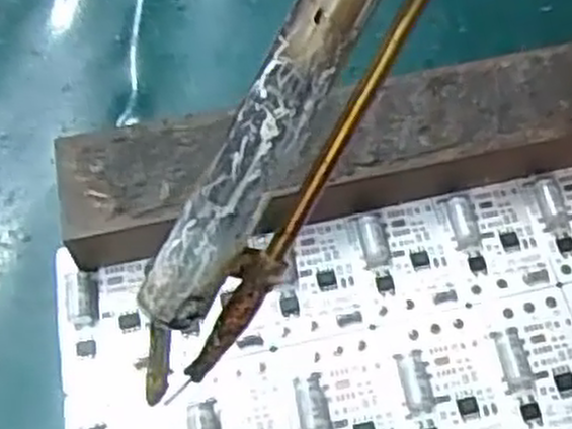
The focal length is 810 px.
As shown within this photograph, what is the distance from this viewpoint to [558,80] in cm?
22.2

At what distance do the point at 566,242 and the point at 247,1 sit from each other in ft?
0.419

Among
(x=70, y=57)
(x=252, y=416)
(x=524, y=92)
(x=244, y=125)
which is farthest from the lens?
(x=70, y=57)

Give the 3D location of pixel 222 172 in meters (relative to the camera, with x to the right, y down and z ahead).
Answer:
(-0.011, -0.008, 0.145)

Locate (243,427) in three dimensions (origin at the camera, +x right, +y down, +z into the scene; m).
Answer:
(-0.010, 0.050, 0.198)

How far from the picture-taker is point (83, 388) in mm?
204

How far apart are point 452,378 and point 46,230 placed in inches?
4.51

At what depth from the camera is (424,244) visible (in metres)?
0.219

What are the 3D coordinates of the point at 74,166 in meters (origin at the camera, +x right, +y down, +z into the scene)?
(-0.054, -0.013, 0.213)

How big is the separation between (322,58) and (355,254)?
0.298ft

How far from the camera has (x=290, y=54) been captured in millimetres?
137

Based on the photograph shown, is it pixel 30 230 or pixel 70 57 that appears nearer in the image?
pixel 30 230

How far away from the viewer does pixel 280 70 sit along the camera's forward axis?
0.452 ft

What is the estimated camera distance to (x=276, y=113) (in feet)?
0.458

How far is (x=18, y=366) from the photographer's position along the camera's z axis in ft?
0.683

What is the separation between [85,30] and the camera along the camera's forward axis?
10.20 inches

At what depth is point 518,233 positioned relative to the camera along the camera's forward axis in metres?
0.220

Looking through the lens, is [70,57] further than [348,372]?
Yes

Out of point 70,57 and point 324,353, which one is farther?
point 70,57

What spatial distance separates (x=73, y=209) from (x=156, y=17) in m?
0.083

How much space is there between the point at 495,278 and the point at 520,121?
4.3 centimetres

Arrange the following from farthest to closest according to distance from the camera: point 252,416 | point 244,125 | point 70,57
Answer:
point 70,57 > point 252,416 > point 244,125

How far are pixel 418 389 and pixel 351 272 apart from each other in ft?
0.120
